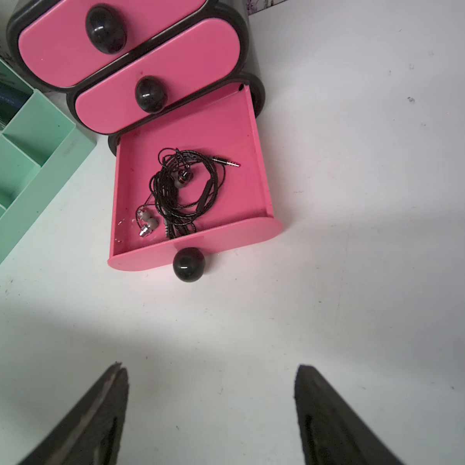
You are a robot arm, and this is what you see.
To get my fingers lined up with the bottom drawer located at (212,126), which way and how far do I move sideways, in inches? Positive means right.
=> +0.2
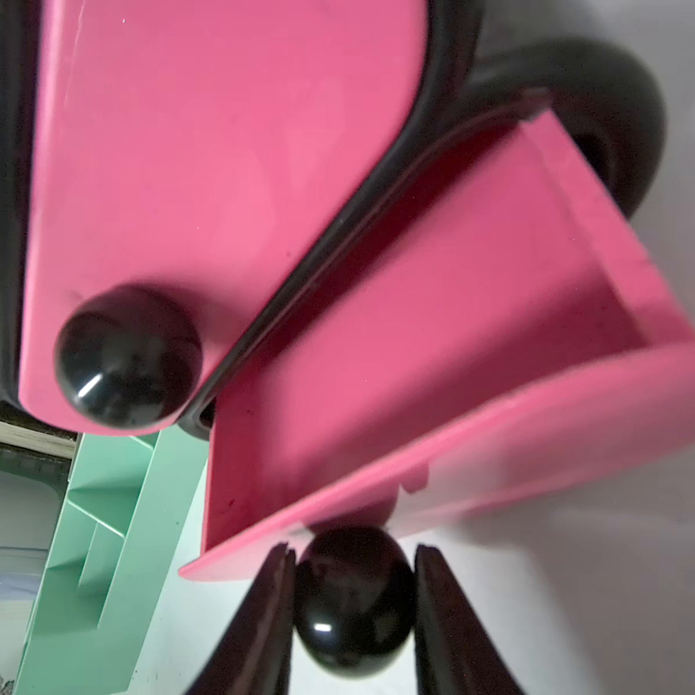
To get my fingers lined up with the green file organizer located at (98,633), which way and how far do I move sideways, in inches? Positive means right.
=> -8.6
